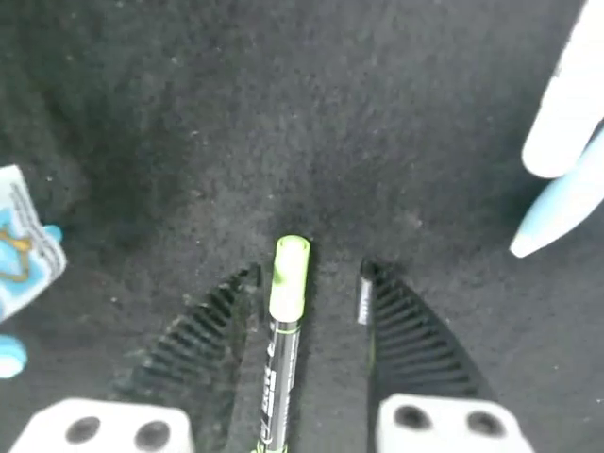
camera range to the point at (277,207)	11.5 cm.
the point at (163,159) depth value	10.9 cm.
the green-capped pen near (285,283) camera depth	12.4 cm.
the point at (448,411) z distance from camera	7.6 cm.
the green-capped pen near (285,283) distance from the point at (420,245)	4.0 cm.
farther from viewpoint the point at (261,94) vs the point at (279,239)	The point at (279,239).
depth at the point at (70,139)	10.7 cm.
